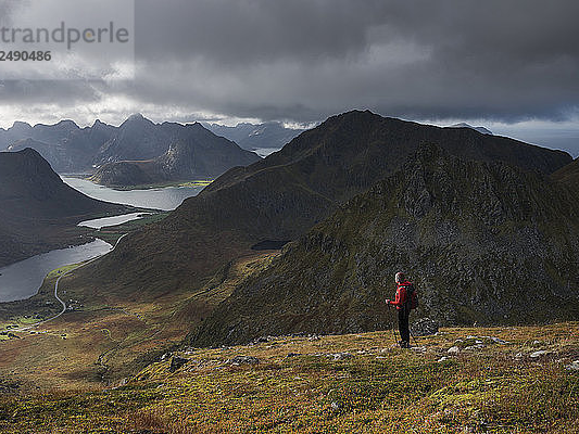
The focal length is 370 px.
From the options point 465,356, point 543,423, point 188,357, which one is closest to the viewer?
point 543,423

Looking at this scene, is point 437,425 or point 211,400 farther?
point 211,400

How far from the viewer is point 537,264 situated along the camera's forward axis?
244ft

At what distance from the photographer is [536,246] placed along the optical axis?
77189 millimetres

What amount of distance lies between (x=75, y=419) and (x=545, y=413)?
19.6 meters

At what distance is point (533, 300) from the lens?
229 ft

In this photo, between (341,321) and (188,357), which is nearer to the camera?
(188,357)

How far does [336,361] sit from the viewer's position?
24.8 meters

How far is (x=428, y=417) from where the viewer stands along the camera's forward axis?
13.5 meters

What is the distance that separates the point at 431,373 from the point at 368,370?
3.61 metres

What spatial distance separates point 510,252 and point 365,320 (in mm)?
34106

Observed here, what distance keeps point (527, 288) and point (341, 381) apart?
6820 centimetres

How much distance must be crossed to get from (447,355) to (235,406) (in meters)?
13.0

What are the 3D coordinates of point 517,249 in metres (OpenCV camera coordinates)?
(47.89, 6.79, 77.26)

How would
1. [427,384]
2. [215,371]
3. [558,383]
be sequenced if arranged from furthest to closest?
1. [215,371]
2. [427,384]
3. [558,383]

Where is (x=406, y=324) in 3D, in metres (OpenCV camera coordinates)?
(8.06, 7.44, 25.42)

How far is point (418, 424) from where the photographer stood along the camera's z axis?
1314 cm

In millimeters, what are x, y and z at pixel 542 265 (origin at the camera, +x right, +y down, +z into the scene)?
(51174, 9830, 74322)

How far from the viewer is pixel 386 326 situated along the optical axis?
6821cm

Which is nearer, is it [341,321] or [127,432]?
[127,432]

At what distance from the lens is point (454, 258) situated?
260 feet

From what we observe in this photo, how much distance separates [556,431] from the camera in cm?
1125

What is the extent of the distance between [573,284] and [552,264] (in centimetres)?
517
